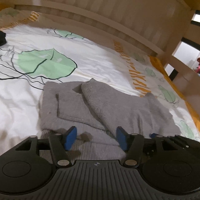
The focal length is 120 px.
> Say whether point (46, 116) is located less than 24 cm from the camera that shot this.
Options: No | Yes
Yes
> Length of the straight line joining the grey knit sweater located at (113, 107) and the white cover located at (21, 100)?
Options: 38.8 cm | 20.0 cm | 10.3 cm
20.0 cm
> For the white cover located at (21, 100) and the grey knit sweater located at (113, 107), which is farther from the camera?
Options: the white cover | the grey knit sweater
the grey knit sweater
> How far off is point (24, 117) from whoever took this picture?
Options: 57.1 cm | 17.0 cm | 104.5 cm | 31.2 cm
17.0 cm
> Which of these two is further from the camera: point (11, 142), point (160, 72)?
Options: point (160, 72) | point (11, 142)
point (160, 72)
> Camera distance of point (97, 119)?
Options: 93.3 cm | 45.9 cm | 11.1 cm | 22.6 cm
22.6 cm
